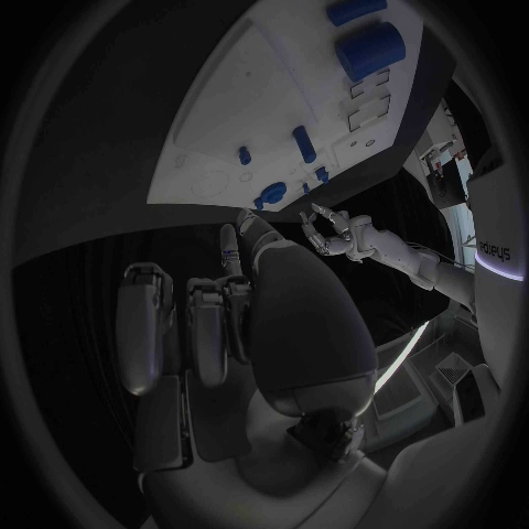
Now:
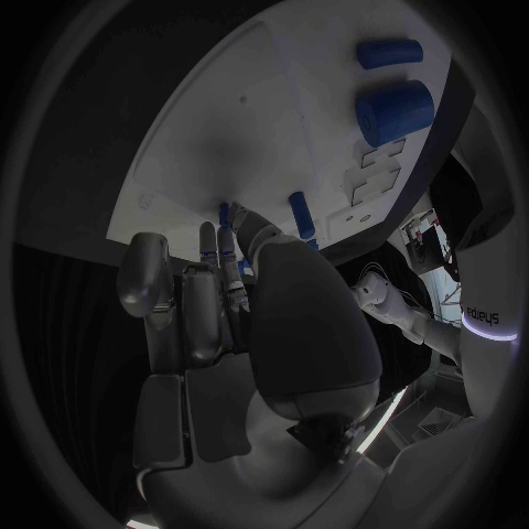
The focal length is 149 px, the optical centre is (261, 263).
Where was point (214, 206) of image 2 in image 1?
[234, 151]
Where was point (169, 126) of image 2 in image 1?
[199, 103]
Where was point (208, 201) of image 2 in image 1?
[230, 148]
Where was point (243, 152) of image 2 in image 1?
[252, 107]
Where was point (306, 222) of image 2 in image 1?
[309, 148]
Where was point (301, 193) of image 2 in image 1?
[302, 127]
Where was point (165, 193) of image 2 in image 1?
[198, 149]
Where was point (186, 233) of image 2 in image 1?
[213, 179]
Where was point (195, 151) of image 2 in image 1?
[218, 115]
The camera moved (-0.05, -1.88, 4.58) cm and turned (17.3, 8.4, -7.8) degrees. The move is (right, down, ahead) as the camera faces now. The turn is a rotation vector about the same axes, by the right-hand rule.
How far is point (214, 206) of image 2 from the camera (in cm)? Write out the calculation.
Match in image 1: (234, 151)
Lens distortion: too large to triangulate
Estimated depth: about 12.7 cm
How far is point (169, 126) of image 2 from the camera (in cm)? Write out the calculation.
Match in image 1: (199, 103)
Lens distortion: too large to triangulate
Estimated depth: about 5.7 cm
